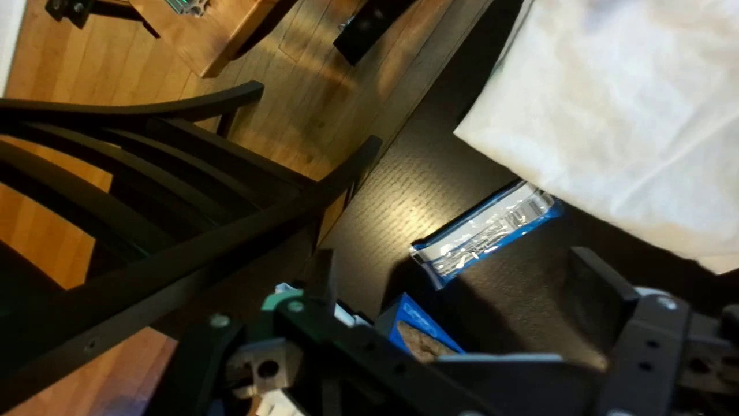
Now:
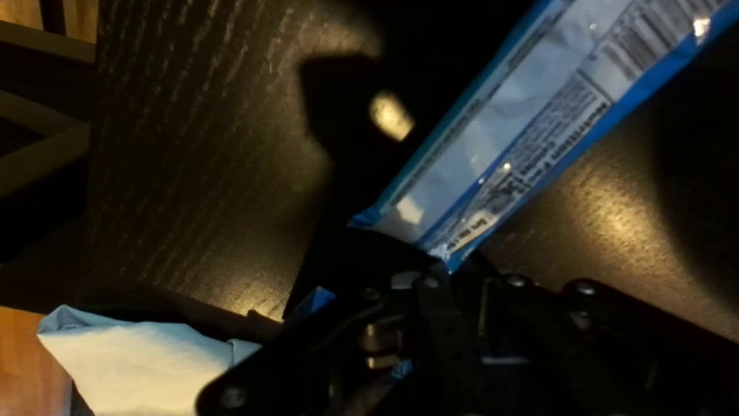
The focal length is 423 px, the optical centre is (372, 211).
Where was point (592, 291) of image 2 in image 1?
on the gripper
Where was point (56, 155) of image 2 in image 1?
[275, 213]
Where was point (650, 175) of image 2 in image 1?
[546, 260]
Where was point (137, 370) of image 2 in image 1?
hidden
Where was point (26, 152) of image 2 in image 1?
[264, 209]
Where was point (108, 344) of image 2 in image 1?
hidden
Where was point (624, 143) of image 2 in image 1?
[535, 245]
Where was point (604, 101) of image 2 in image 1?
[520, 226]
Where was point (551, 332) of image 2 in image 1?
on the gripper
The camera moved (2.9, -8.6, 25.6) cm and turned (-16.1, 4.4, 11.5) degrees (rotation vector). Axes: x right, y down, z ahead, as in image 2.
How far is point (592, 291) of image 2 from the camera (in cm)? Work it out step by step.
Same point in image 1: it moves with the camera, so can't triangulate
Estimated depth ≈ 11.9 cm
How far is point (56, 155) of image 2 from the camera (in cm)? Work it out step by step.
Same point in image 1: (275, 213)
Lens distortion: small
Without the rotation = (275, 213) rotated by (16.1, -4.4, -11.5) degrees = (226, 115)
Shift in x = 226 − 56 = 170 px
Pixels from centre = 226 − 372 = -146 px
Depth = (focal length × move right − pixels from centre × move ahead) ÷ shift = (423 × 2.9 − (-146) × 25.6) ÷ 170 = (1226.7 − (-3737.6)) ÷ 170 = 4964.3 ÷ 170 = 29.2 cm
